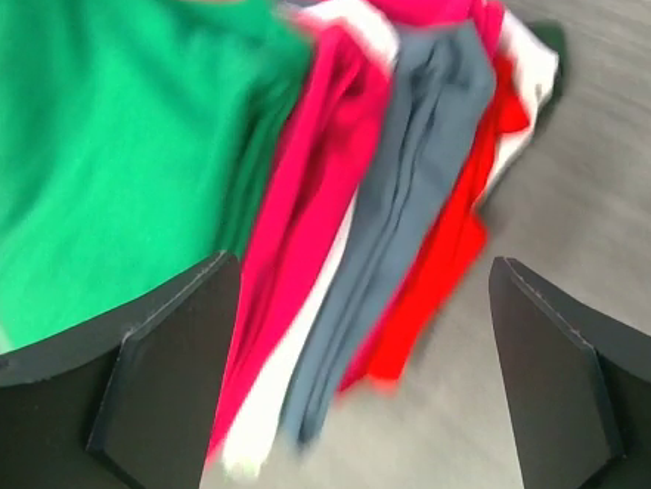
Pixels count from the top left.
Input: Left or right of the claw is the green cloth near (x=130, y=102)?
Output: left
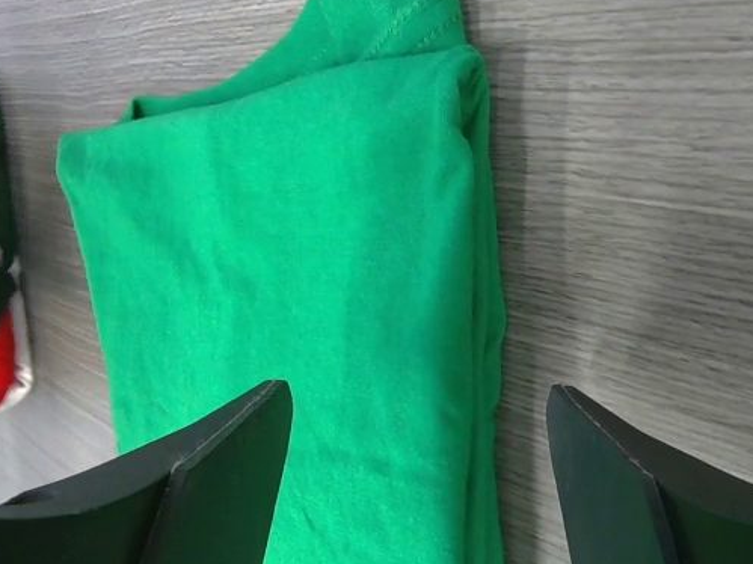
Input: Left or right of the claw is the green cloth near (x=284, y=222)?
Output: left
